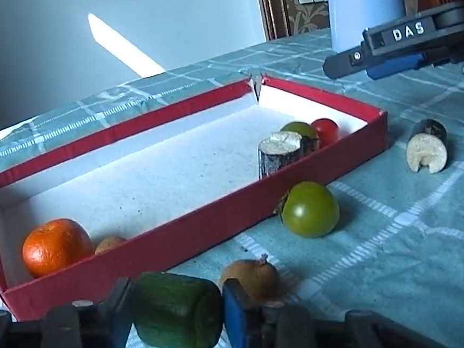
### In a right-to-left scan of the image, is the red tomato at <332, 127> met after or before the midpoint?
before

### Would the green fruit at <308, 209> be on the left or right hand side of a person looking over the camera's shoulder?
right

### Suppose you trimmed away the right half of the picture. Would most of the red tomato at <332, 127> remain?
no

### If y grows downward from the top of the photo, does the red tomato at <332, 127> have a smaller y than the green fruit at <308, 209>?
yes

